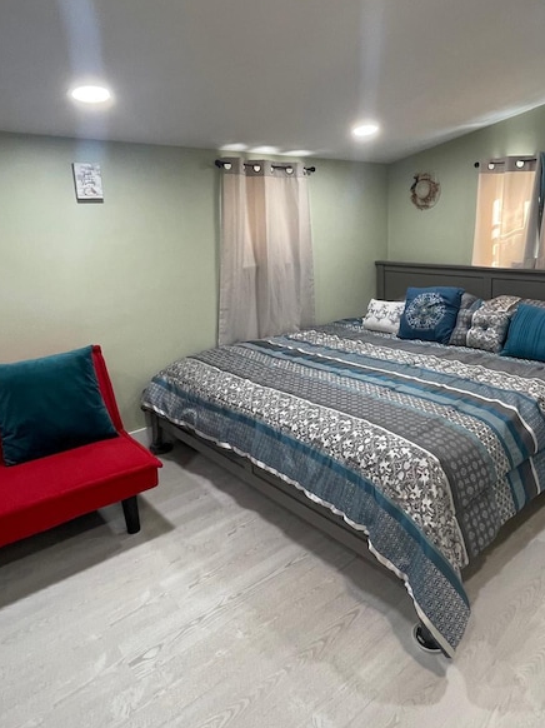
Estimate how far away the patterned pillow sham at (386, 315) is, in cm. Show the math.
Opposite edges: (363, 316), (400, 323)
Actual size ≈ 29.9 cm
Apparent size = sqrt((400 - 363)^2 + (323 - 316)^2) = 38 px
Focal length ≈ 460 px
Distance from the camera = focal length * actual size / apparent size = 460 * 29.9 / 38 = 361.9 cm
